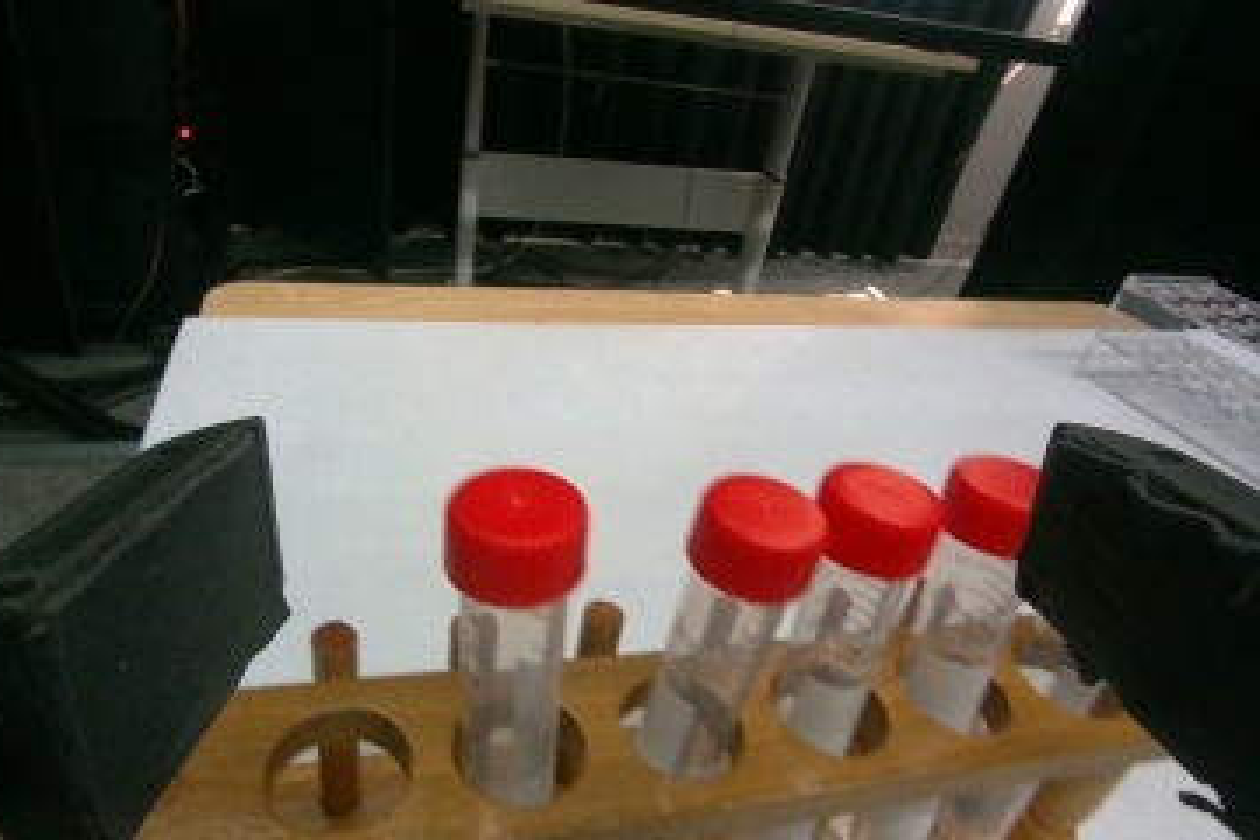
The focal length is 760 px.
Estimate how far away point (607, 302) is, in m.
0.561
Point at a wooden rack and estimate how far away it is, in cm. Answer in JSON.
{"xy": [250, 792], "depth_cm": 11.6}
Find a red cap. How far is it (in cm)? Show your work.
Location: (761, 530)
Endpoints: (699, 520), (815, 558)
Size in the image = sqrt((815 - 699)^2 + (558 - 520)^2) = 122 px
Actual size: about 1.7 cm
Depth = focal length * actual size / size in the image = 760 * 1.7 / 122 = 10.6 cm
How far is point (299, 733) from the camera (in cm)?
12.7
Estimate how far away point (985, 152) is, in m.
2.559
